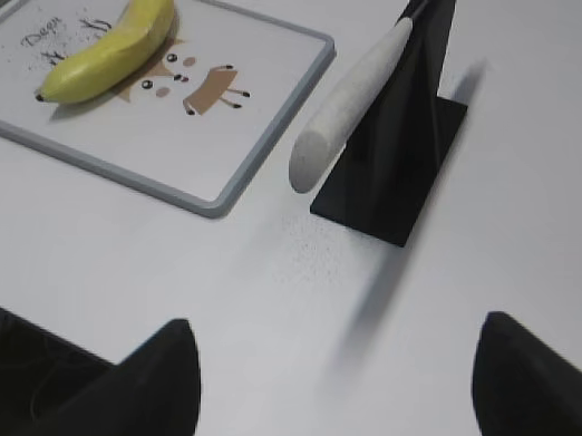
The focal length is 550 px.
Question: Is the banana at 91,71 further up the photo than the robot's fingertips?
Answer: Yes.

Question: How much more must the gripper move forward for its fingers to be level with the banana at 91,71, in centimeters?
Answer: Still 37.7 centimeters.

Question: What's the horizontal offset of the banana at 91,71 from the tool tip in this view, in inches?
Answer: Approximately 7.7 inches left.

